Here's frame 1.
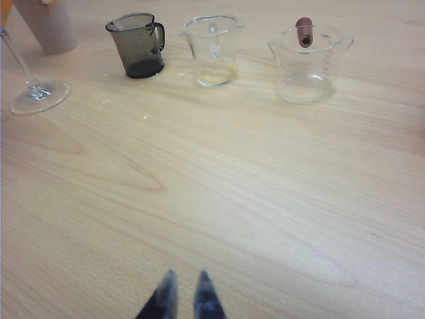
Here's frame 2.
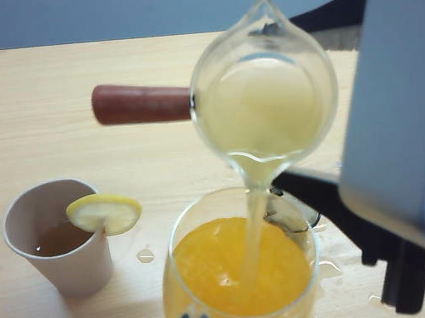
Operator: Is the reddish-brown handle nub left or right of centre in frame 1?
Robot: right
